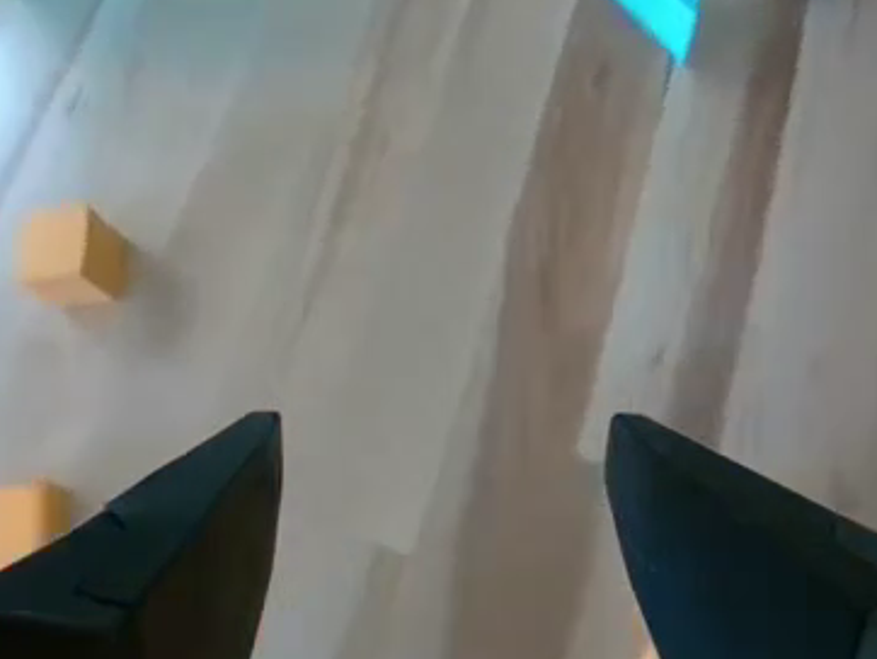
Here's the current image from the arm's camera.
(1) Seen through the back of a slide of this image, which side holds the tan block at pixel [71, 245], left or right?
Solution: right
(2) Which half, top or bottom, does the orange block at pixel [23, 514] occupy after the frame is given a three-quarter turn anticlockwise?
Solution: top
